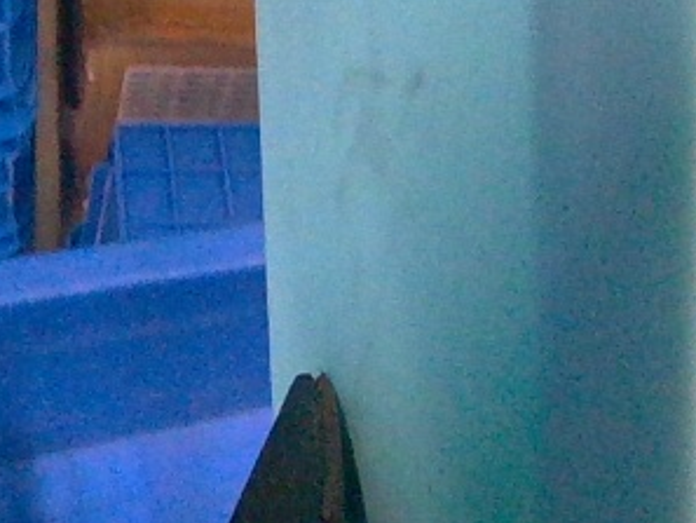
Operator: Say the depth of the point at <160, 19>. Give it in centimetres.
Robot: 59.3 centimetres
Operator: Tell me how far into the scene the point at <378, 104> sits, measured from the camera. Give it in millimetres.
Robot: 79 millimetres
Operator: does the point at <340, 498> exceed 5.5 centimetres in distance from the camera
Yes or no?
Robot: yes
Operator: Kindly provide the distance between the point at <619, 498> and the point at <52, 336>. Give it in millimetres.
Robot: 302 millimetres
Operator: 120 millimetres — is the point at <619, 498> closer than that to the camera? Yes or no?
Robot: yes
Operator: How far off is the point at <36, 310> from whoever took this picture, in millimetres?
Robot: 312 millimetres
